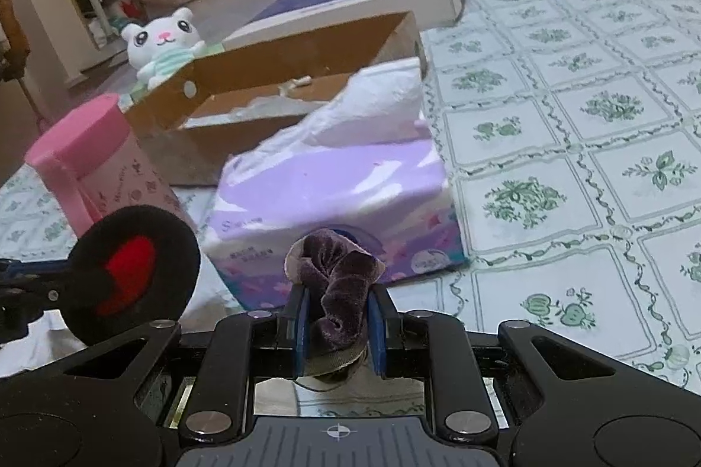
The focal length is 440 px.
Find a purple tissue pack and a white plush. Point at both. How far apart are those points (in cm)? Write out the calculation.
Purple tissue pack: pixel (386, 197), depth ~ 21.5 cm
White plush: pixel (166, 45), depth ~ 63.0 cm
Gap in the image plane ~ 37.1 cm
Depth gap = 63.0 - 21.5 = 41.5 cm
Total distance = sqrt(gap in the image plane**2 + depth gap**2) = sqrt(37.1**2 + 41.5**2) = 55.7 cm
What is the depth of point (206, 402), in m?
0.061
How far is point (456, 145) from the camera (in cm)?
33.1
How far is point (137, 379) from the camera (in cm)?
6.4
